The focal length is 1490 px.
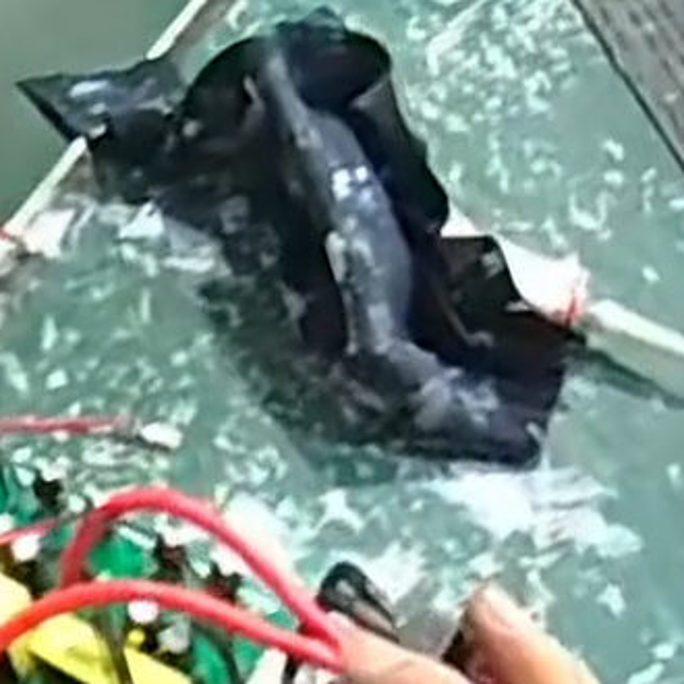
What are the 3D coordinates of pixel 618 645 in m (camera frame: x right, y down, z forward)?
(0.077, 0.085, 0.428)

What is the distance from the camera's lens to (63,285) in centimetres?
48.2

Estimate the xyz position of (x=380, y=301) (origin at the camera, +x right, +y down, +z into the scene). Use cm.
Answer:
(1.1, -1.2, 43.8)

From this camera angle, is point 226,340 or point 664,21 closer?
point 226,340

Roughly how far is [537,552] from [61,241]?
18.5 centimetres

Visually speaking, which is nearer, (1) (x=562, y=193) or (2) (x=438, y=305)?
(2) (x=438, y=305)

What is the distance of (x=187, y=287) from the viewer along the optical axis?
0.486 metres

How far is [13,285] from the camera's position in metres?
0.481

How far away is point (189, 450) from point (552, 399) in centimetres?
11.3

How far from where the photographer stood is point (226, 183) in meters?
0.507

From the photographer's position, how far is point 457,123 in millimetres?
530

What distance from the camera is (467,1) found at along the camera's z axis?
562mm

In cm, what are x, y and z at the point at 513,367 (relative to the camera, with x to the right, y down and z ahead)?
(5.3, 0.8, 46.5)

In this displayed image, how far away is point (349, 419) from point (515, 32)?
0.590 ft

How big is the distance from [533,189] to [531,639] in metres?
0.205

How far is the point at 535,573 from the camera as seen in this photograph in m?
0.437

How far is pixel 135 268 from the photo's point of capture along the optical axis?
0.488m

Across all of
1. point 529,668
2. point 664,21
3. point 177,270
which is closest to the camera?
point 529,668

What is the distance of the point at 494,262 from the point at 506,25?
13.4 cm

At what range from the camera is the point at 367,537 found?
0.439m

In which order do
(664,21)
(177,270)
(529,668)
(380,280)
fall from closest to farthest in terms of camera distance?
1. (529,668)
2. (380,280)
3. (177,270)
4. (664,21)

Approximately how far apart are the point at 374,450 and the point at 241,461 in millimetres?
40

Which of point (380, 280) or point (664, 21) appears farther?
point (664, 21)
